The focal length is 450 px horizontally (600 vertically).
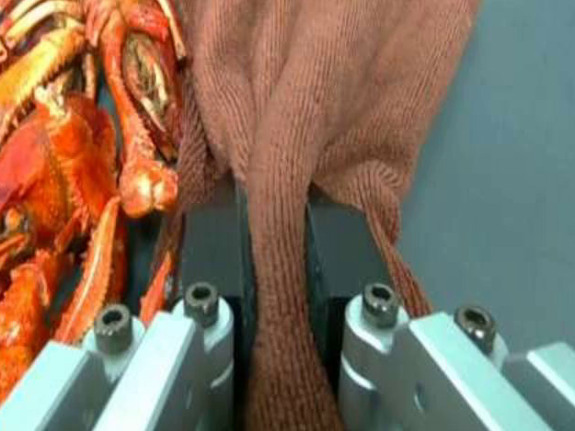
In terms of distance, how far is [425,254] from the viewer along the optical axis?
0.18 meters

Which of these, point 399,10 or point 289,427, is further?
point 399,10

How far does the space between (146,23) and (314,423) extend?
0.11 metres

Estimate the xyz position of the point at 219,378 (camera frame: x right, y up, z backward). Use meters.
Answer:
(-0.013, -0.023, -0.086)

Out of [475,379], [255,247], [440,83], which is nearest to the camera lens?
[475,379]

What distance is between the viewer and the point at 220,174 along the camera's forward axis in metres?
0.14

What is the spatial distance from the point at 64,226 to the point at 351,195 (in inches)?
3.53

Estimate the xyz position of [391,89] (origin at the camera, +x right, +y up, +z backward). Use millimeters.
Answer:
(36, 33, -162)

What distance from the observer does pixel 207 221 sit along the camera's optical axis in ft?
0.35

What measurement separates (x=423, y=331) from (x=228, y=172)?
68 millimetres

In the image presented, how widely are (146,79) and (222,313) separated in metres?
0.09

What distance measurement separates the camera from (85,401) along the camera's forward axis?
0.07m

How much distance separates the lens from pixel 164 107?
0.481 feet

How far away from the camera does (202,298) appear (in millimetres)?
88

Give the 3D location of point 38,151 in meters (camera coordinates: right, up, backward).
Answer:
(-0.075, 0.014, -0.126)

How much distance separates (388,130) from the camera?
15.6 centimetres

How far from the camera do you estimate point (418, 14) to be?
178mm

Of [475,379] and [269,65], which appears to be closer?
[475,379]

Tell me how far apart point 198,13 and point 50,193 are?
0.07 meters

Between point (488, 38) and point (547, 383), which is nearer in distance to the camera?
point (547, 383)

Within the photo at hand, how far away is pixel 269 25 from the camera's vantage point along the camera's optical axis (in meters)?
0.15

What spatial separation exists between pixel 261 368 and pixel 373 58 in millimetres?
97

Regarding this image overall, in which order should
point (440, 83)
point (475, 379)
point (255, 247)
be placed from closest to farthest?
point (475, 379)
point (255, 247)
point (440, 83)
